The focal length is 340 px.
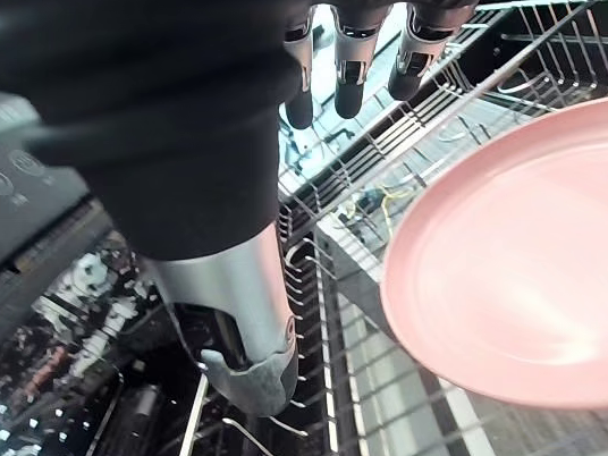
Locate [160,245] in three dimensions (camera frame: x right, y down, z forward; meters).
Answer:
(-0.027, 0.003, 0.065)

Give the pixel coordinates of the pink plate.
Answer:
(548, 289)

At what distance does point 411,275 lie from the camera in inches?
8.97

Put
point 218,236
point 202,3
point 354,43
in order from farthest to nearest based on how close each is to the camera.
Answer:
1. point 354,43
2. point 218,236
3. point 202,3

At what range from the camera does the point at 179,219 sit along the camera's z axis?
0.062m

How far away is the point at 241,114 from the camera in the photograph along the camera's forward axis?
0.052m

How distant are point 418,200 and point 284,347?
19.7 cm

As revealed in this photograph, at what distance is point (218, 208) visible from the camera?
0.062 metres

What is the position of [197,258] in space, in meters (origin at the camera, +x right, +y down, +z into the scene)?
(-0.021, 0.006, 0.067)

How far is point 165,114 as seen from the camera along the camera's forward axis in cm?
4.7

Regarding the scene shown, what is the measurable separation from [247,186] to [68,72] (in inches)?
1.15

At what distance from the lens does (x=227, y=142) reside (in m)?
0.055

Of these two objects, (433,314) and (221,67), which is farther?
(433,314)

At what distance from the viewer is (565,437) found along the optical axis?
13.7cm

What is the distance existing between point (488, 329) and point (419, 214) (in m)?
0.098

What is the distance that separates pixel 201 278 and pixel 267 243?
0.015 meters

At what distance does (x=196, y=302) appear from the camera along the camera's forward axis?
7.2 centimetres

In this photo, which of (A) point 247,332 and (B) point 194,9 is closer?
(B) point 194,9
